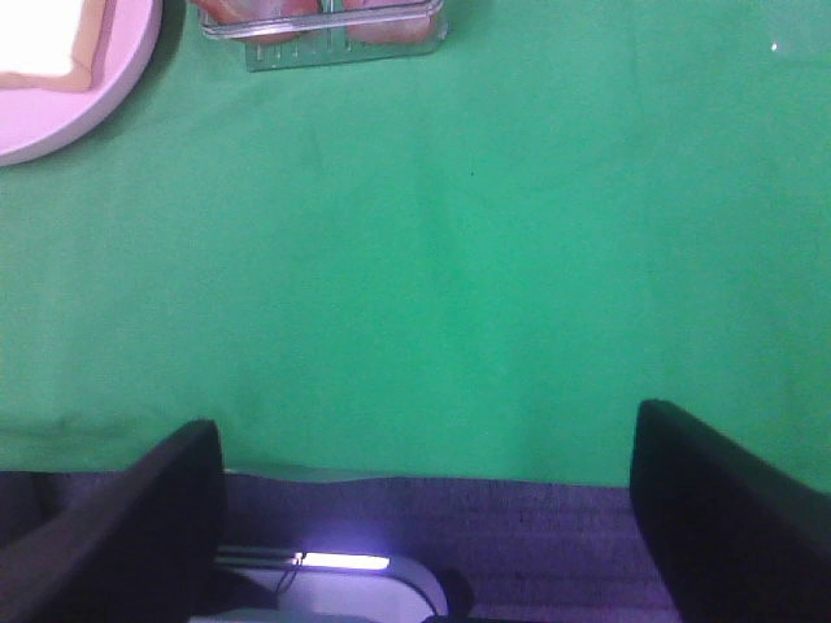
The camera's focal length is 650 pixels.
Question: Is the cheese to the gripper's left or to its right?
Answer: left

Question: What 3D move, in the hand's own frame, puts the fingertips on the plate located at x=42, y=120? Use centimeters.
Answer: left: 21.6 cm, up: 2.6 cm and forward: 30.4 cm

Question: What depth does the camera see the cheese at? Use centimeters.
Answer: 37.9 cm

